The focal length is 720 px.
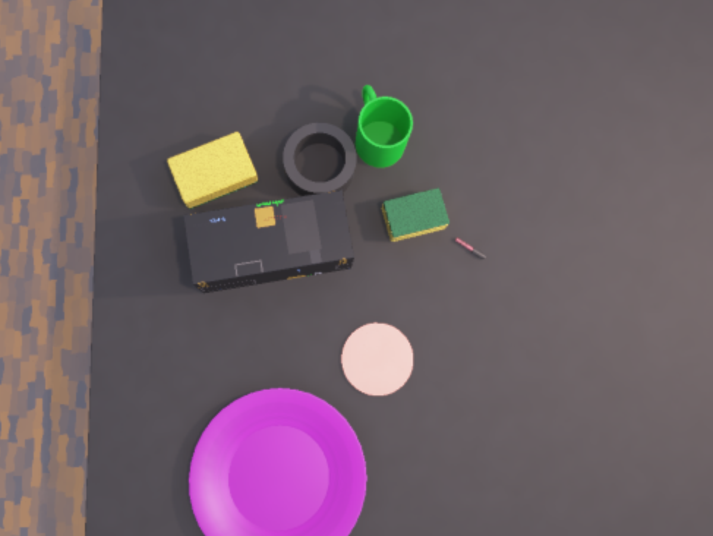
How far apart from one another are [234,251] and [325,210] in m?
0.135

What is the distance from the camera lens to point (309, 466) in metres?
1.008

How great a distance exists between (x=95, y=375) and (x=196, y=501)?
0.745 feet

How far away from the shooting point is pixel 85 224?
1.881 m

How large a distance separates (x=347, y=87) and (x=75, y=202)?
1.078m

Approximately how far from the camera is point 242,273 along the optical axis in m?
0.954

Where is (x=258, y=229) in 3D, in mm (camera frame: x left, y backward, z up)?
(133, -965, 53)

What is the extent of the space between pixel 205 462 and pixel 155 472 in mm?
73

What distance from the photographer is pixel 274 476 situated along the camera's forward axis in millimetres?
1003

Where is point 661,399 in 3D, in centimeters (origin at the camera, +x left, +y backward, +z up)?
(-44.3, -105.6, -19.0)

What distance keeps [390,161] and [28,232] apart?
1.217 m

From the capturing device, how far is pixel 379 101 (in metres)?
1.018

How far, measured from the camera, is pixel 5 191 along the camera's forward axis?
1883 mm

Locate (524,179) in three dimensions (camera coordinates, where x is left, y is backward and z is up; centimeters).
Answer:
(-25.9, -109.9, 13.6)

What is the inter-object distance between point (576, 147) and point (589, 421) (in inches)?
16.29

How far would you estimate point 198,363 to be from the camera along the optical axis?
1.025 metres

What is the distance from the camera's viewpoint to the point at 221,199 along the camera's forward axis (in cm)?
106.6

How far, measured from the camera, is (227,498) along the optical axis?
993mm
